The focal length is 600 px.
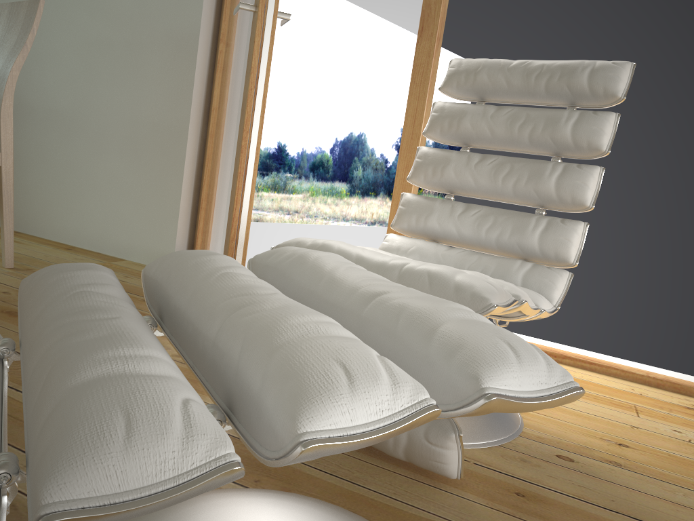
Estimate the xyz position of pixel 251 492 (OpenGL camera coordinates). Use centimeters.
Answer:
(-15, -39, -94)

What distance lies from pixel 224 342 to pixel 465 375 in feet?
0.73

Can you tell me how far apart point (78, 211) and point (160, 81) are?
78 cm

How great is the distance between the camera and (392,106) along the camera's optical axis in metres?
24.3

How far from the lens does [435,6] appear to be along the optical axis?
2259mm

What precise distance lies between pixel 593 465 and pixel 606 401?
51cm

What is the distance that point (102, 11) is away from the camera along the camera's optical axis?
2.80 m

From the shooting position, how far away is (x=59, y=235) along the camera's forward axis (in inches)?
117

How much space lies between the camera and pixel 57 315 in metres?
0.59

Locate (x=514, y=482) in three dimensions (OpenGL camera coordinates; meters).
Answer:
(0.33, -0.48, -1.19)

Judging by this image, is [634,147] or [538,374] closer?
[538,374]

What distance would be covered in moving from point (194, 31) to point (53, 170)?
1.05 m

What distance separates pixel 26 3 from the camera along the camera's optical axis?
7.49 feet

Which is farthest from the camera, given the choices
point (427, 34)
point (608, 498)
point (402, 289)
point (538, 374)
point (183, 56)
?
point (183, 56)

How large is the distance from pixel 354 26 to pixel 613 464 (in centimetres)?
2195

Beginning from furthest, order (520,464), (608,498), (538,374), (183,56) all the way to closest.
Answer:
1. (183,56)
2. (520,464)
3. (608,498)
4. (538,374)

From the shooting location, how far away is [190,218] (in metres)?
2.73

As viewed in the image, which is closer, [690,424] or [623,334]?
[690,424]

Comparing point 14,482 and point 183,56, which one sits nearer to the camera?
point 14,482

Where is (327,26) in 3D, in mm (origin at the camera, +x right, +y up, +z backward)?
(-687, 7428, -20647)

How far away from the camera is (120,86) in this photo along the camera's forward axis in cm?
277

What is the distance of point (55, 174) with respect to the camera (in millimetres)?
2976

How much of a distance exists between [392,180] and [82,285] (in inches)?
977
